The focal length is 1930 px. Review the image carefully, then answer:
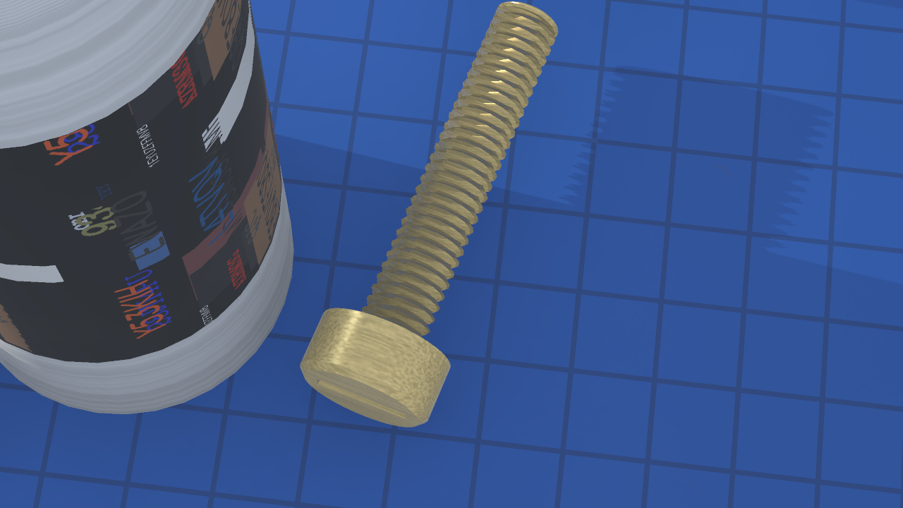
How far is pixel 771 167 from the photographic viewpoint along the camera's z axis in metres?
0.455

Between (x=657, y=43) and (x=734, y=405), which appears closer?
(x=734, y=405)

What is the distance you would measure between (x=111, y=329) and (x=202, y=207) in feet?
0.140

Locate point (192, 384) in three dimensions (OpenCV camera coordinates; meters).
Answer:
(-0.057, 0.029, 0.425)

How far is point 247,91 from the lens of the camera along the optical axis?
34.2 centimetres

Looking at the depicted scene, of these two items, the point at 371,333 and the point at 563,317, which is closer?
the point at 371,333

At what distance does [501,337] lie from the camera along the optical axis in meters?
0.440

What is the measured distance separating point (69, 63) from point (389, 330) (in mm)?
147

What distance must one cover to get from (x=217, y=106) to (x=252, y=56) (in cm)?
2.1

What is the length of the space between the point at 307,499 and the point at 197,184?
11.1cm

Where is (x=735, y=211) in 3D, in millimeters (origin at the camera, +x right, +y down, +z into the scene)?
(66, -10, 451)

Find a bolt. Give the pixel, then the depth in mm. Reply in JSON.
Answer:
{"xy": [451, 190], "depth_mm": 429}

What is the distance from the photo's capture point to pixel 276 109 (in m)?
0.459

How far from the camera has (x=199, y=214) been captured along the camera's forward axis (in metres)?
0.350

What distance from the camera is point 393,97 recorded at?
0.460 metres

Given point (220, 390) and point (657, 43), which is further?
point (657, 43)

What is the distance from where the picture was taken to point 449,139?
0.434m

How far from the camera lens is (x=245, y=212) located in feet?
1.220
